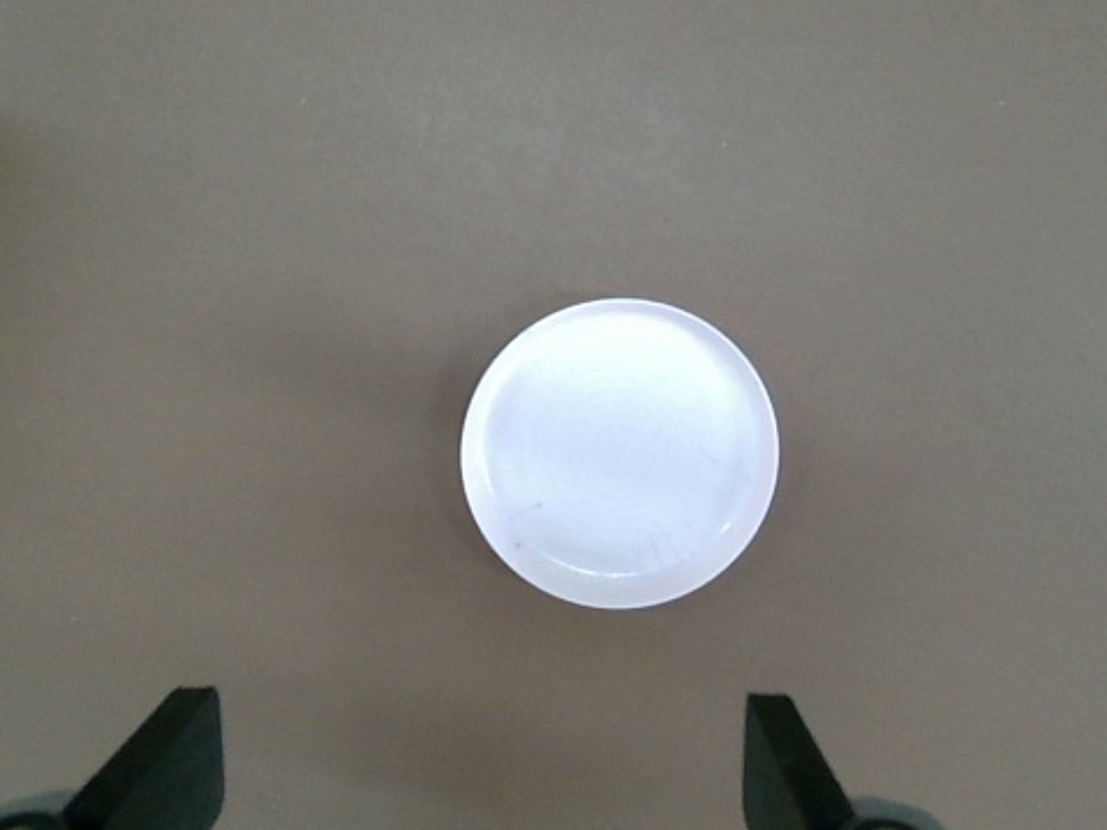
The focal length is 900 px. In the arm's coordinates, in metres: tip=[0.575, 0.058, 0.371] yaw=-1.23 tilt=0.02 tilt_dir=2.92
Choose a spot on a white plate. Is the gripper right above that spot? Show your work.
White plate: pixel (620, 426)
Going straight down, the gripper lands at: (532, 409)
Error right in the image ≈ 0.051 m
Error up in the image ≈ -0.011 m
Image right, in the arm's axes = (cos(yaw), sin(yaw)) = (cos(-1.23), sin(-1.23)) = (0.334, -0.942)
Image up, in the arm's axes = (-sin(yaw), cos(yaw)) = (0.942, 0.334)
Move = error right * image right + error up * image up = 0.051 * (0.334, -0.942) + (-0.011) * (0.942, 0.334) = (0.007, -0.052) m
New position = tip + move = (0.575, 0.058) + (0.007, -0.052) = (0.582, 0.006) m
Distance to move = sqrt(0.007^2 + (-0.052)^2) = 0.052 m
Lined up (within 0.02 m)? 0.052 >= 0.02, so no
